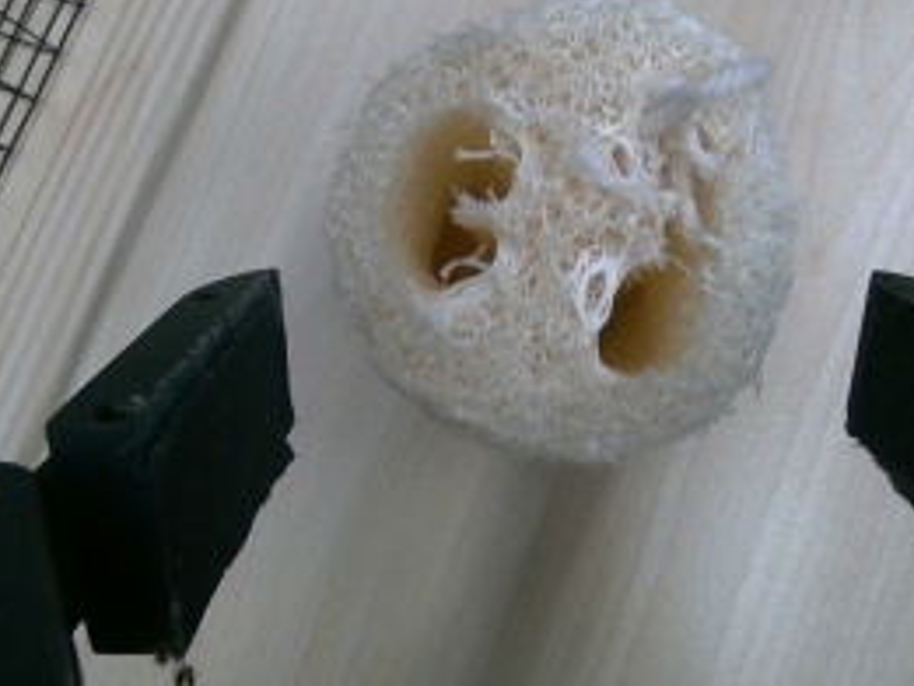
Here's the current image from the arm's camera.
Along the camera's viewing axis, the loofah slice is 9.7 cm out.
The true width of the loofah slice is 5.8 cm.
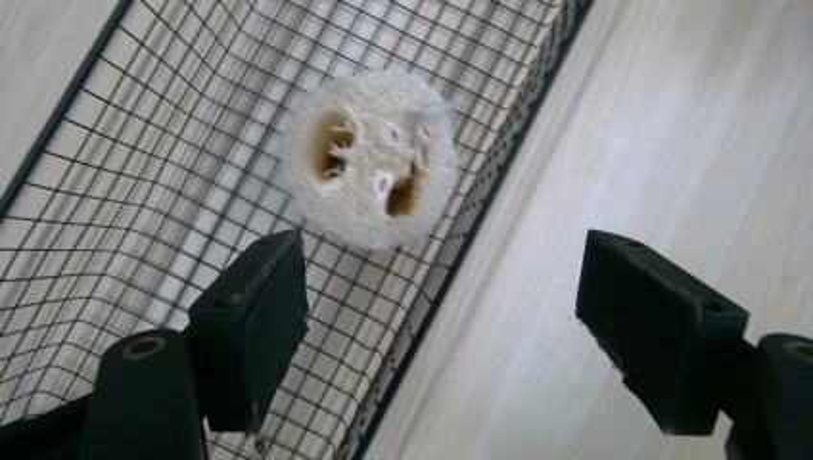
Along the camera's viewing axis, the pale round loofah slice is 14.0 cm out.
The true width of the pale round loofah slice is 5.7 cm.
